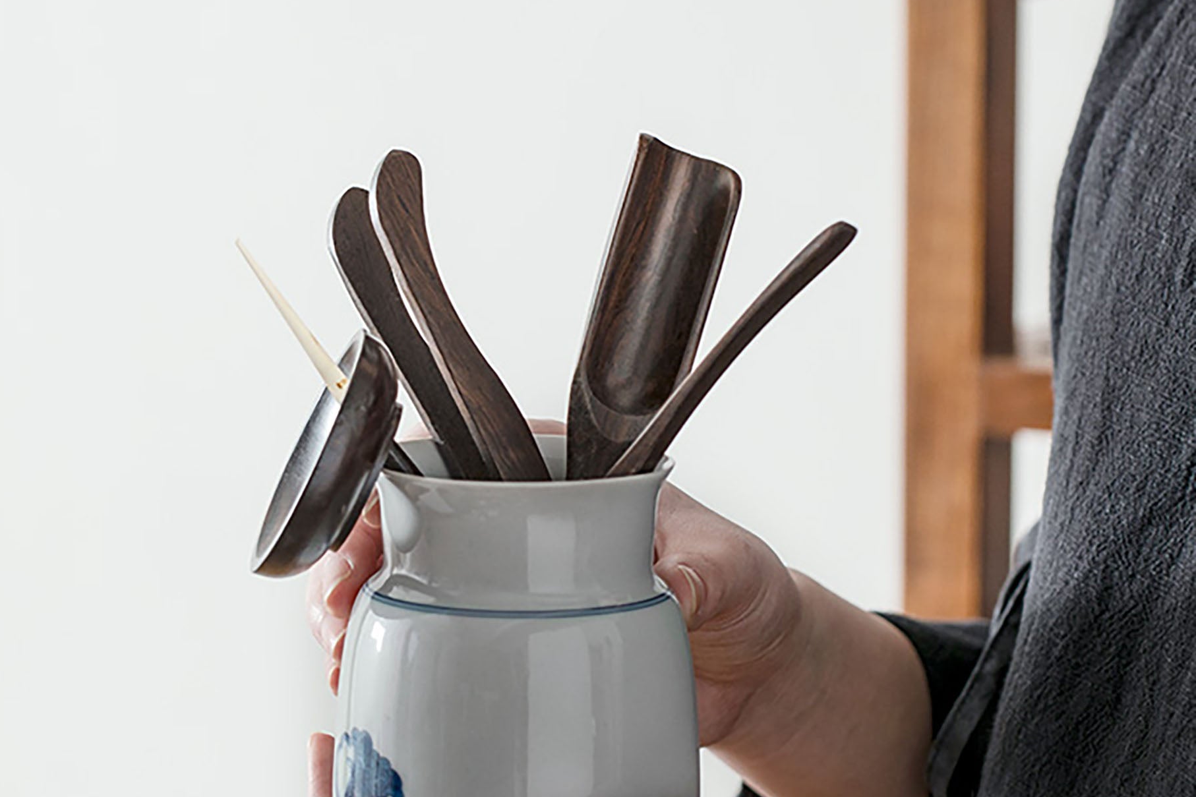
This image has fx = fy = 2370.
Question: Estimate depth: the wooden tea needle seen at (316, 353). No need to be exact.
Answer: 0.63 metres

Question: Estimate depth: the white ceramic jar. No need to be exact.
Answer: 0.61 metres

Question: Estimate depth: the point at (612, 685). No need to be exact.
Answer: 0.62 metres

Question: Estimate depth: the point at (831, 711). No need to be exact.
Answer: 0.82 metres

Question: Estimate depth: the wooden tea scoop seen at (649, 299). No need to be exact.
Answer: 0.67 metres

